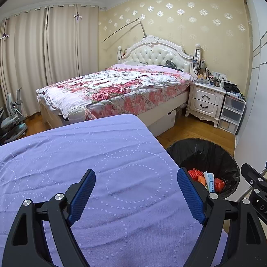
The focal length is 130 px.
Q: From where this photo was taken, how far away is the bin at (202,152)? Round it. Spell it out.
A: forty-three centimetres
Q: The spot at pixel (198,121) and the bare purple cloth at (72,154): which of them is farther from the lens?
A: the spot at pixel (198,121)
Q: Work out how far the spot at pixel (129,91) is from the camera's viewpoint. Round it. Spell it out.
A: eighty-four centimetres
